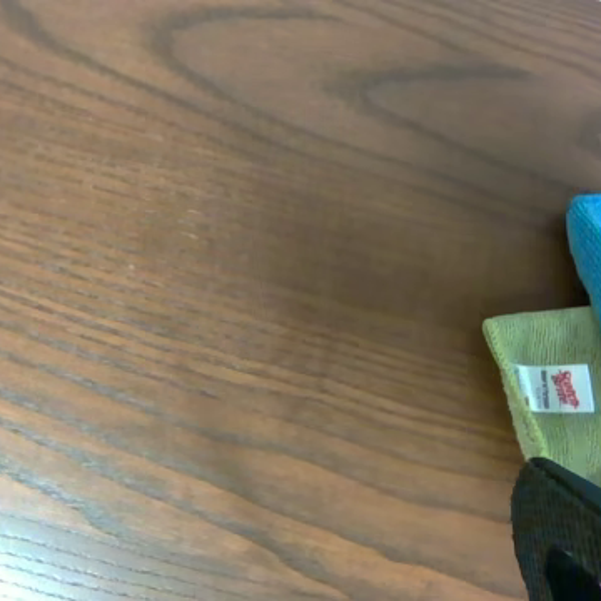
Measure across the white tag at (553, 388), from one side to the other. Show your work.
Actual span ≈ 2.0 cm
Edge pixels: (553, 366), (553, 411)
Apparent span = 411 - 366 = 45 px
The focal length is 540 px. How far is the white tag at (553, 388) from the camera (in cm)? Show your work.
Depth = focal length * actual span / apparent span = 540 * 2.0 / 45 = 24.0 cm
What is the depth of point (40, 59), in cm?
28.1
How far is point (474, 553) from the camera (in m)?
0.240
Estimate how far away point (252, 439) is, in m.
0.244
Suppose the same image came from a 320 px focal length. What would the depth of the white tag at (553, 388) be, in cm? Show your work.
Depth = focal length * actual span / apparent span = 320 * 2.0 / 45 = 14.2 cm
